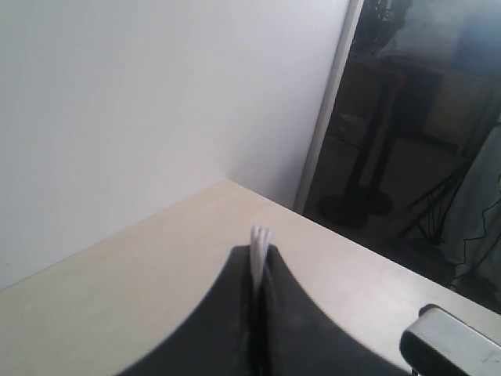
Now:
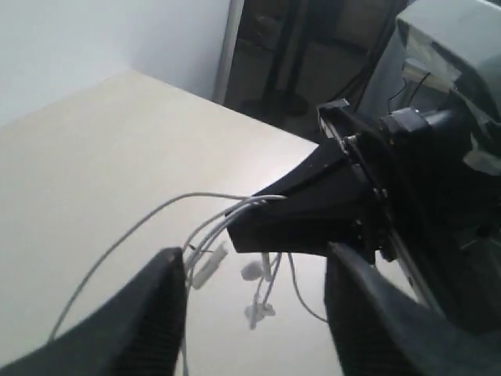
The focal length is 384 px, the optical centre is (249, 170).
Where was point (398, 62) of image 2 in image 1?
[492, 171]
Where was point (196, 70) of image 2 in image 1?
[282, 173]
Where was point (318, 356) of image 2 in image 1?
out of view
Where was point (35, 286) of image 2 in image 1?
out of view
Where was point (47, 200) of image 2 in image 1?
[147, 306]
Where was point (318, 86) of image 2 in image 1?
[404, 183]
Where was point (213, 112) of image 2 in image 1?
[297, 223]
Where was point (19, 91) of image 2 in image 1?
[136, 201]
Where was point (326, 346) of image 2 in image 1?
out of view
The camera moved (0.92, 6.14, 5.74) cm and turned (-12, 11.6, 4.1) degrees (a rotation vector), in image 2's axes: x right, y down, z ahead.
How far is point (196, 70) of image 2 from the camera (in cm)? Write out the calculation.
Match in image 1: (282, 173)
Lens distortion: small
Without the rotation = (282, 173) rotated by (12, -11.6, -4.1) degrees = (201, 92)
Parallax in y = 92 - 70 = 22 px
Pixels from centre = 92 - 170 = -78 px
Depth = (focal length * move down - pixels from centre * move ahead) / parallax = (384 * 6.14 - (-78) * 5.74) / 22 = (2357.76 - (-447.72)) / 22 = 2805.48 / 22 = 127.5 cm
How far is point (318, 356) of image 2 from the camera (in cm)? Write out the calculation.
Match in image 1: out of view, so can't triangulate
Estimated depth ≈ 44.1 cm
